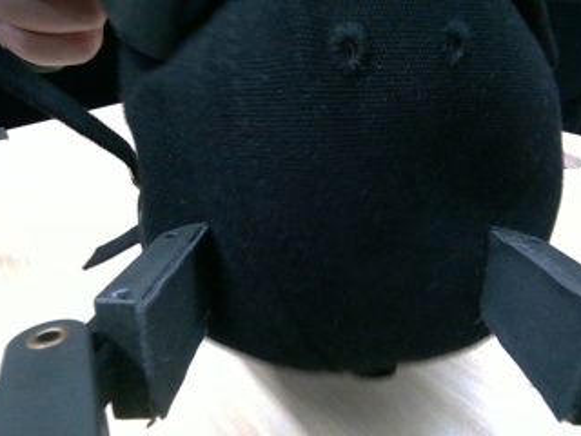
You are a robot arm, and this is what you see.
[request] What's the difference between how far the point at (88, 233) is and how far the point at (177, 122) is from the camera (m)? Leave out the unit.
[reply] 0.23
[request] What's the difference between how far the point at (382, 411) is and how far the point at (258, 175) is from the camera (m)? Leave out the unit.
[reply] 0.09
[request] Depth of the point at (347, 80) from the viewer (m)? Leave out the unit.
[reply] 0.09
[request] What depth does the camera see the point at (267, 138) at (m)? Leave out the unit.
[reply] 0.10
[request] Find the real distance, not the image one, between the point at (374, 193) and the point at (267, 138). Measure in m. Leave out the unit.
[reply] 0.03
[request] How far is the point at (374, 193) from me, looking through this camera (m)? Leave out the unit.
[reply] 0.10
